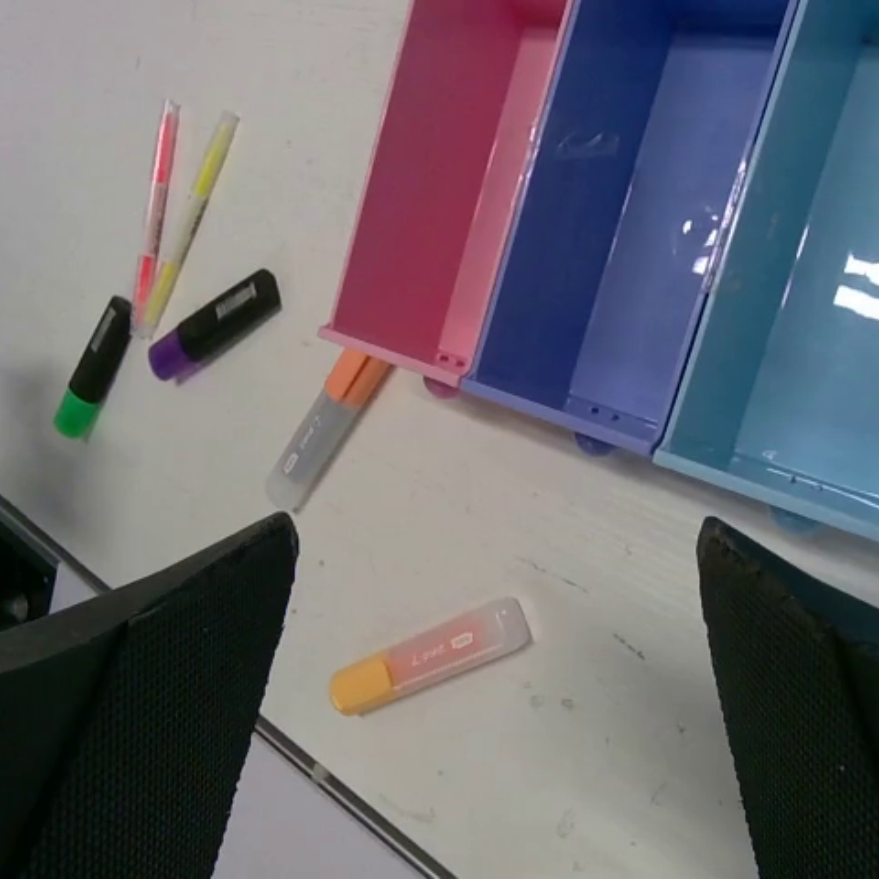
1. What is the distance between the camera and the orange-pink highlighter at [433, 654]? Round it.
33 centimetres
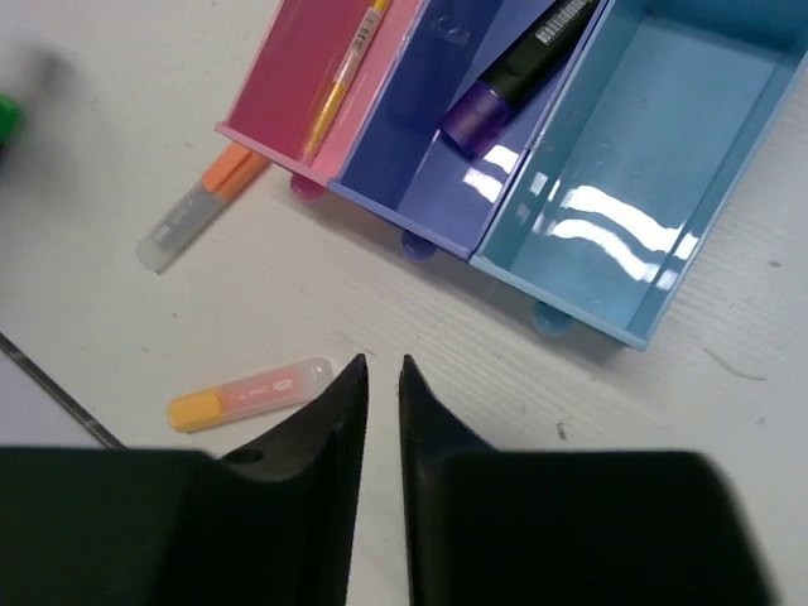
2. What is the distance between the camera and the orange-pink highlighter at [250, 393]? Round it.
30 centimetres
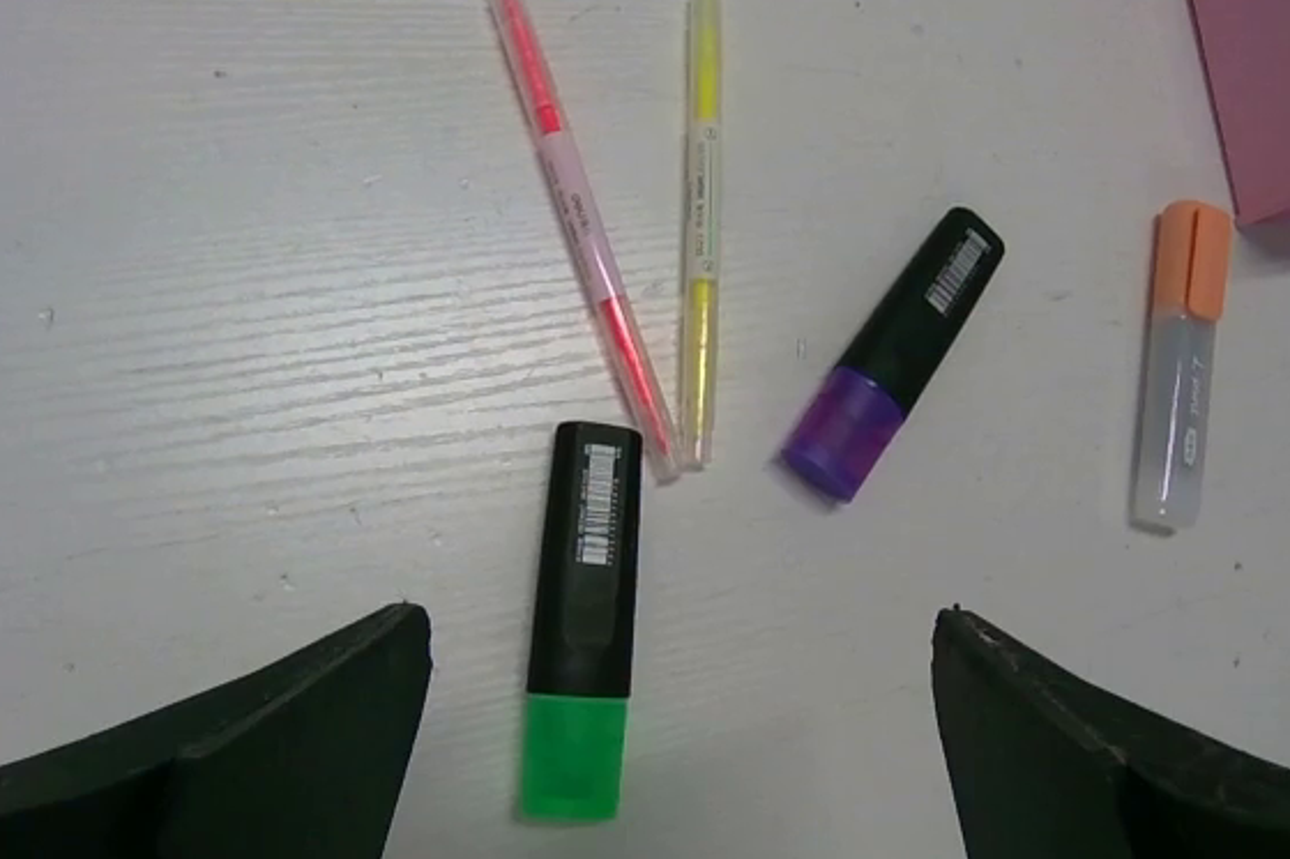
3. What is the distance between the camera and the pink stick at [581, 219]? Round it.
25 centimetres
